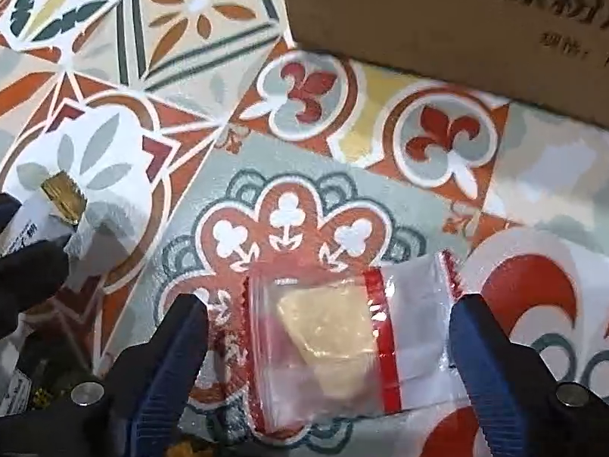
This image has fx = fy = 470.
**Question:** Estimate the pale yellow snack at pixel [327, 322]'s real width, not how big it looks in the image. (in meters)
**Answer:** 0.021 metres.

